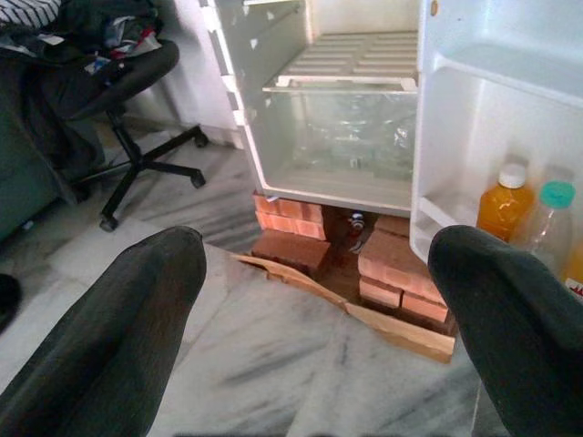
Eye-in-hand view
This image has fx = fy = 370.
1. Determine whether point (389, 182) is positioned at a distance of less than 0.59 meters from the camera.
No
2. Say the depth of the bottles at (503, 201). A rough figure will do.
0.46 meters
3. Please tell me whether point (488, 279) or point (133, 162) is farther from the camera.
Point (133, 162)
4. In this image, which is closer: point (35, 68) or point (317, 416)?
Point (317, 416)
5. Tell me the distance between the camera and point (484, 296). A rough figure will do.
0.08 meters
6. Let me know the depth of point (372, 144). A rough figure will do.
0.81 meters
